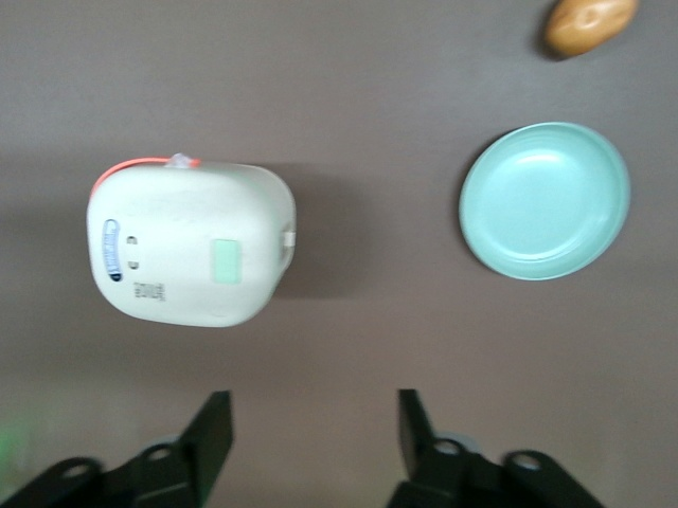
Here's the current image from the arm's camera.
- Which object, the spot at pixel (202, 452) or the spot at pixel (191, 282), has more distance to the camera?
= spot at pixel (191, 282)
- Which object, the spot at pixel (201, 484) or the spot at pixel (380, 379), has more distance to the camera?
= spot at pixel (380, 379)
- Depth to the spot at pixel (460, 147), please. (Unit: cm) Leave out the unit.
= 51.9
- Report the point-to-point distance between the spot at pixel (343, 97) and the spot at pixel (380, 379). (Unit: cm) Leave out the unit.
= 40.7
- Looking at this photo, what's the depth of the spot at pixel (343, 97)? (Unit: cm) Leave out the unit.
= 51.4
- How far does the spot at pixel (481, 61) lie from the point of view of this shot? (Unit: cm) Leave out the unit.
= 49.0
- From the spot at pixel (202, 452), how far is the spot at pixel (460, 147)? (Unit: cm) Leave out the unit.
= 48.7
